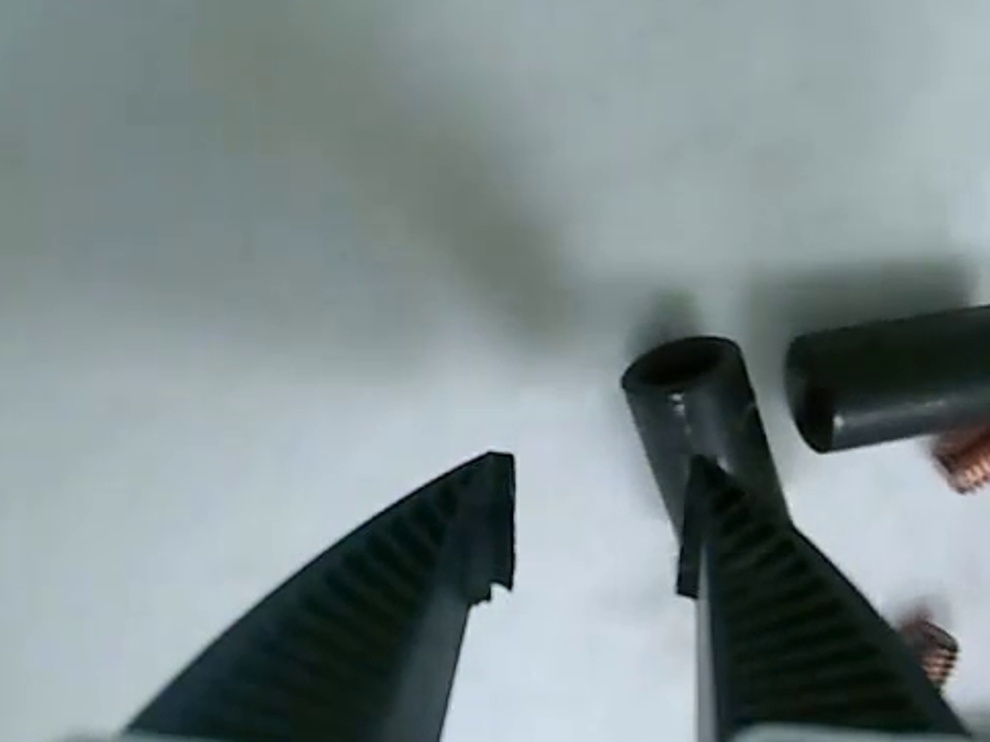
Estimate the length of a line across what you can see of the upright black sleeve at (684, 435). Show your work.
True size ≈ 1.7 cm
Edge pixels: (646, 449), (756, 410)
Size in pixels = √((756 - 646)² + (449 - 410)²) = 117 px
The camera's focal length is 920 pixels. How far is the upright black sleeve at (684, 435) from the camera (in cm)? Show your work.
Depth = focal length × true size / size in pixels = 920 × 1.7 / 117 = 13.4 cm
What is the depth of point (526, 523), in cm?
14.6
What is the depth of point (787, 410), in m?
0.15
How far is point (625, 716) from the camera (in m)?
0.16
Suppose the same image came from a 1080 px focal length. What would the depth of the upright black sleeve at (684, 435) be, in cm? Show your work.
Depth = focal length × true size / size in pixels = 1080 × 1.7 / 117 = 15.7 cm
